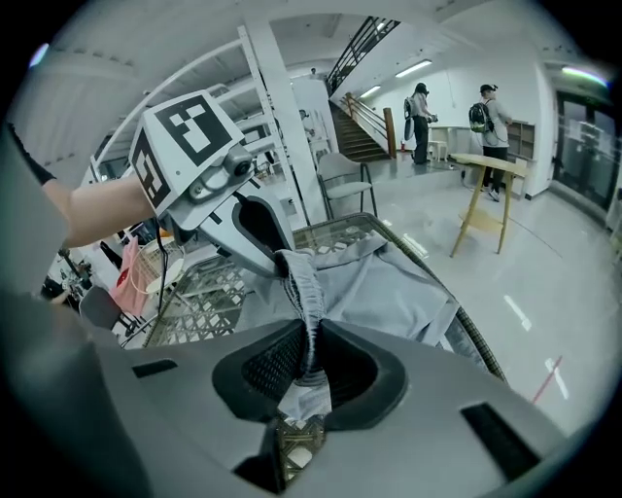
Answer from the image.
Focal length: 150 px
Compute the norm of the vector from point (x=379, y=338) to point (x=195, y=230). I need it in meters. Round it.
around 0.16 m
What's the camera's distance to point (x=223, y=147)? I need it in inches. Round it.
around 4 in
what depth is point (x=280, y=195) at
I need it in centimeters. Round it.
around 117 cm
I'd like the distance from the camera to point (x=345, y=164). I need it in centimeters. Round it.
around 144 cm
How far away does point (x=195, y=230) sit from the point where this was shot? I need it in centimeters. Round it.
around 11 cm
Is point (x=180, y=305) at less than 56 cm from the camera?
yes
